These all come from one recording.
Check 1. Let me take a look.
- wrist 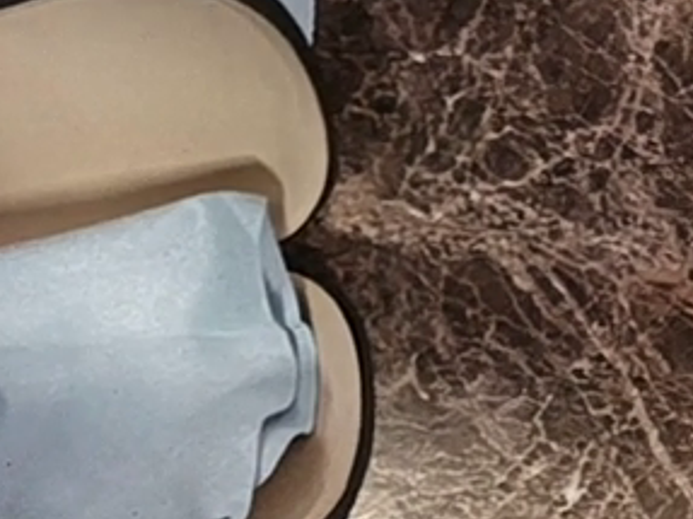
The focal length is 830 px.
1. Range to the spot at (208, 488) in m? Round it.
0.12 meters.
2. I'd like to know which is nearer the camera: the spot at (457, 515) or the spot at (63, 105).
The spot at (63, 105).
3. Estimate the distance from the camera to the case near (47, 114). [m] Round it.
0.13 meters.
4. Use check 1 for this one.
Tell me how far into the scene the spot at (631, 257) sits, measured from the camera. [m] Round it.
0.14 meters.
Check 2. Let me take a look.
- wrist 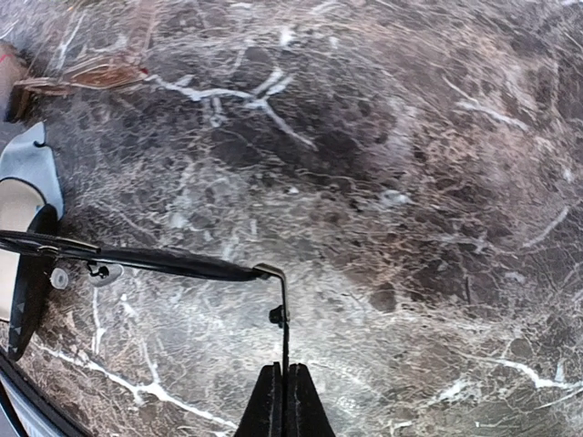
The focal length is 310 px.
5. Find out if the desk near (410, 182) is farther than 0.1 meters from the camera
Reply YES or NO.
YES.
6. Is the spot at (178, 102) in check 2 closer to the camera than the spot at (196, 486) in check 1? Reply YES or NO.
NO.
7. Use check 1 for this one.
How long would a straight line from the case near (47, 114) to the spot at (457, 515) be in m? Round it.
0.10 meters.
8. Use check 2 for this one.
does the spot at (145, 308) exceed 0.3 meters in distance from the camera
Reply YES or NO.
NO.
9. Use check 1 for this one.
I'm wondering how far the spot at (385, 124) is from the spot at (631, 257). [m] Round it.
0.05 meters.
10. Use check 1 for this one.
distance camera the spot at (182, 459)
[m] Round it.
0.13 meters.
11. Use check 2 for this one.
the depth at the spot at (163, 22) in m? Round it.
0.20 meters.
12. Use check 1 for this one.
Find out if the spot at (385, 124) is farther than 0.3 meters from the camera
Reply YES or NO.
NO.
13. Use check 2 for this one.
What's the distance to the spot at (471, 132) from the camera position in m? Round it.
0.15 meters.
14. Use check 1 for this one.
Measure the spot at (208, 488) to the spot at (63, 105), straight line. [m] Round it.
0.06 meters.
